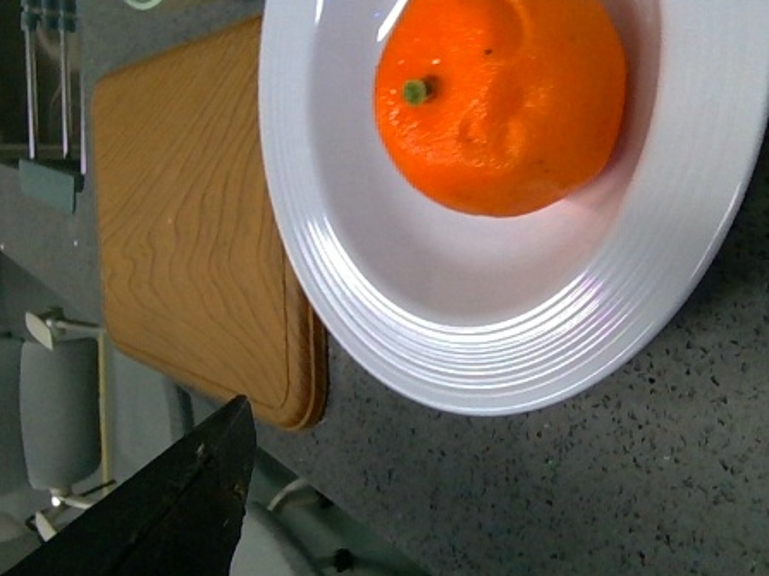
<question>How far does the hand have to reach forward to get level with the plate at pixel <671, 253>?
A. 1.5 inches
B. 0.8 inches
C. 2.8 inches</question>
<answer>C. 2.8 inches</answer>
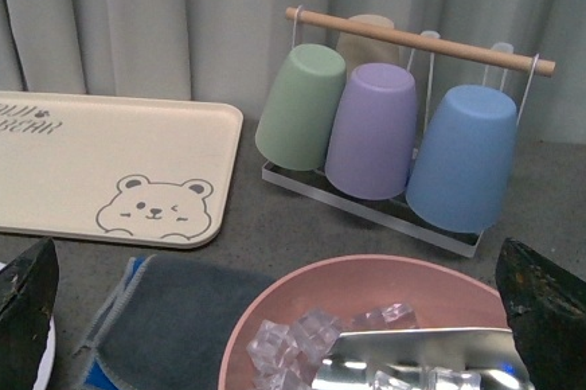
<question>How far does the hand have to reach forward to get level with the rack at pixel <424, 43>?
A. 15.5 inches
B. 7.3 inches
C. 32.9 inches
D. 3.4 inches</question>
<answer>A. 15.5 inches</answer>
